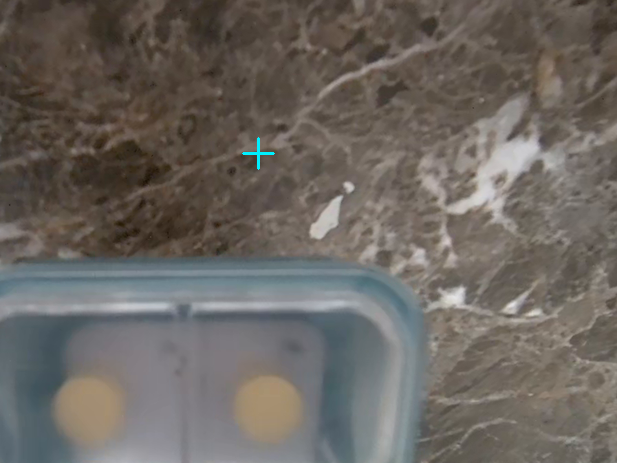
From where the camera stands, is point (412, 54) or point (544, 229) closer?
point (412, 54)
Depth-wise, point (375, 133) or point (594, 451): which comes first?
point (375, 133)
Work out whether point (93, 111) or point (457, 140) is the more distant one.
point (457, 140)
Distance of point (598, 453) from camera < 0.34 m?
yep
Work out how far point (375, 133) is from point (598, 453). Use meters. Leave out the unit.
0.163
